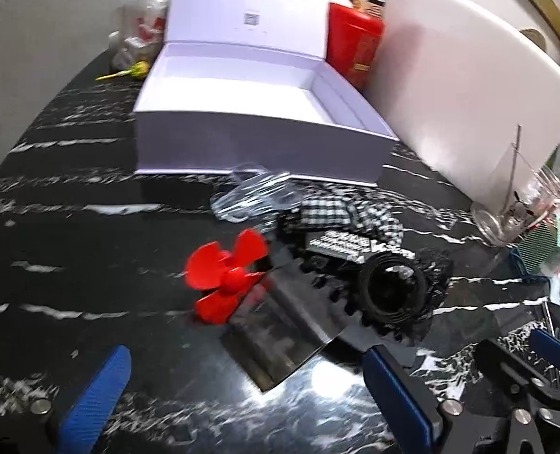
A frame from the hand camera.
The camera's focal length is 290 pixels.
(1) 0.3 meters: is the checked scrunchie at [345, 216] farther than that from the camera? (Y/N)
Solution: N
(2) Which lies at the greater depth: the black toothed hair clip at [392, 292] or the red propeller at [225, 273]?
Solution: black toothed hair clip
